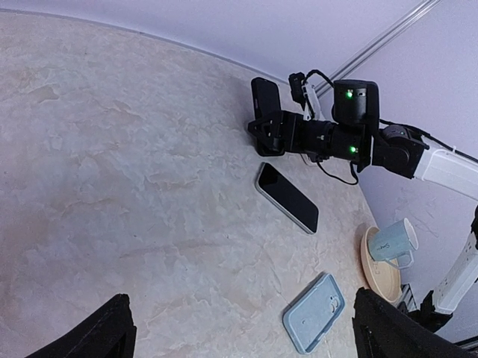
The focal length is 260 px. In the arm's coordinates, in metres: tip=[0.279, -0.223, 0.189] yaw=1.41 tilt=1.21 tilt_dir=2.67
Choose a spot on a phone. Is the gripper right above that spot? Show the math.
Phone: pixel (272, 184)
Spot straight below the gripper: (125, 325)
Offset right in the picture ~ 0.205 m
Offset up in the picture ~ 0.246 m
Picture right, in the arm's axes = (cos(yaw), sin(yaw)) = (cos(1.41), sin(1.41)) = (0.160, 0.987)
Picture up, in the arm's axes = (-sin(yaw), cos(yaw)) = (-0.987, 0.160)
Move = offset right * picture right + offset up * picture up = 0.205 * (0.160, 0.987) + 0.246 * (-0.987, 0.160) = (-0.210, 0.242) m
New position = tip + move = (0.279, -0.223) + (-0.210, 0.242) = (0.069, 0.019) m
Length of the move = sqrt((-0.210)**2 + 0.242**2) = 0.320 m
Lined up (within 0.02 m)? 0.320 >= 0.02, so no
